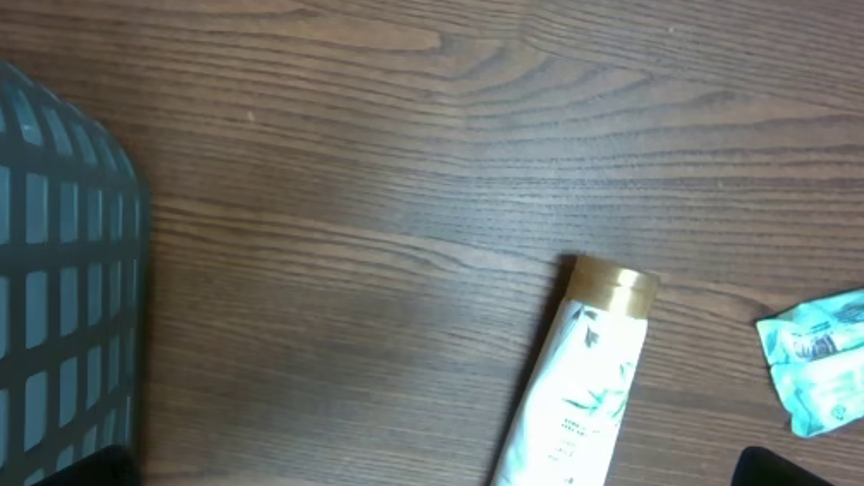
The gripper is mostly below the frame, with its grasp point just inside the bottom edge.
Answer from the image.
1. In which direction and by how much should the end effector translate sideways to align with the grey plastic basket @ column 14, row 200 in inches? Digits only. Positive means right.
-5.2
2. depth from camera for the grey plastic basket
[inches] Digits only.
7.0
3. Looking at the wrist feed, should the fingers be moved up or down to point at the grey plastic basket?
up
